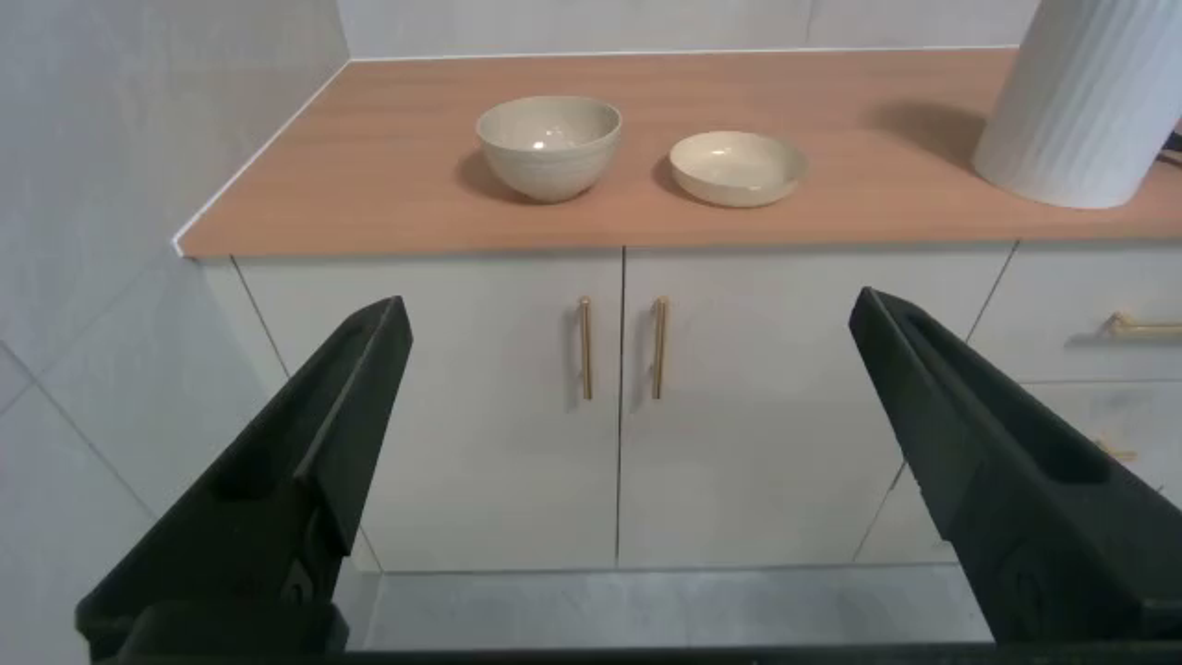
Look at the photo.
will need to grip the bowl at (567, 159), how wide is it Roughly 4.6 inches.
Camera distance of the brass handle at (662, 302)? Roughly 24.0 inches.
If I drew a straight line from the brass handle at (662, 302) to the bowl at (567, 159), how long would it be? roughly 6.7 inches
